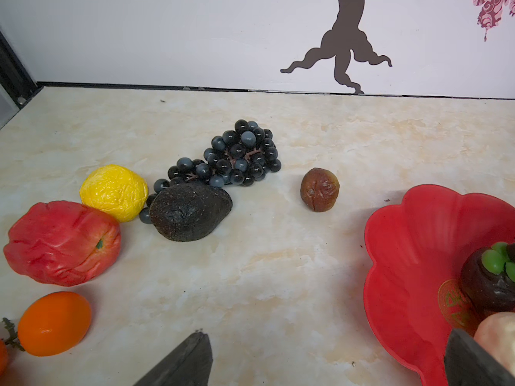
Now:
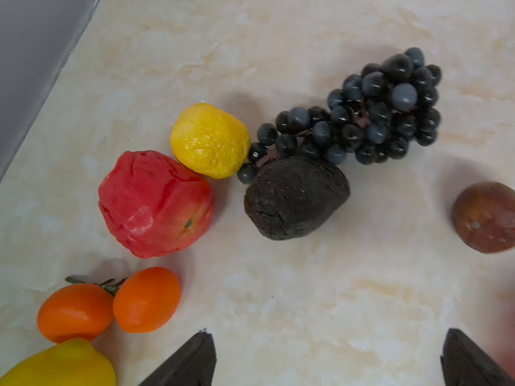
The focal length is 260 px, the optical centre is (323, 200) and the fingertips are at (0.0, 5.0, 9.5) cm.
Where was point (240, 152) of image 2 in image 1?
[141, 193]
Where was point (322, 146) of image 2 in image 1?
[205, 178]
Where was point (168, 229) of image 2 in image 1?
[82, 242]
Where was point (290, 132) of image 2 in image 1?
[180, 176]
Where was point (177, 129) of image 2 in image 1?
[86, 182]
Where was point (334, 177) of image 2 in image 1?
[218, 190]
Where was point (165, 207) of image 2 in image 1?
[81, 223]
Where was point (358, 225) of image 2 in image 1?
[245, 225]
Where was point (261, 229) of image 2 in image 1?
[166, 234]
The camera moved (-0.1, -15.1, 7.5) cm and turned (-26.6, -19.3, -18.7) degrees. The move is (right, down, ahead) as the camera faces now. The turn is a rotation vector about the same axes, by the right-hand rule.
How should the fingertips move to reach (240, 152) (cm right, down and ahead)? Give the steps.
In image 1: (141, 193)
Lens distortion: small
With the camera's turn undone = (141, 193) rotated by (26.6, 19.3, 18.7) degrees = (262, 26)
Disparity in y = 26 - 152 = -126 px
Pixels from centre = 26 - 200 = -174 px
Depth = (focal length * move down - pixels from centre * move ahead) / disparity = (260 * (-15.1) - (-174) * 7.5) / (-126) = (-3926 - (-1305)) / (-126) = -2621 / (-126) = 20.8 cm
Right of the camera: about -6.7 cm
Down from the camera: about -3.6 cm
Offset = (right, down, depth) - fingertips = (-6.7, -3.6, 20.8) - (0.0, 5.0, 9.5) = (-6.7, -8.6, 11.3) cm
Between the fingers? no
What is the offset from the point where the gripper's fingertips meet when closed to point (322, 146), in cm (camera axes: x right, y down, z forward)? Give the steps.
In image 1: (205, 178)
Lens distortion: small
With the camera's turn undone = (205, 178) rotated by (26.6, 19.3, 18.7) degrees = (323, 22)
Disparity in y = 22 - 146 = -124 px
Pixels from centre = 22 - 200 = -178 px
Depth = (focal length * move down - pixels from centre * move ahead) / disparity = (260 * (-15.1) - (-178) * 7.5) / (-124) = (-3926 - (-1335)) / (-124) = -2591 / (-124) = 20.9 cm
Right of the camera: about -0.1 cm
Down from the camera: about -4.1 cm
Offset = (right, down, depth) - fingertips = (-0.1, -4.1, 20.9) - (0.0, 5.0, 9.5) = (-0.1, -9.1, 11.4) cm
Between the fingers? no
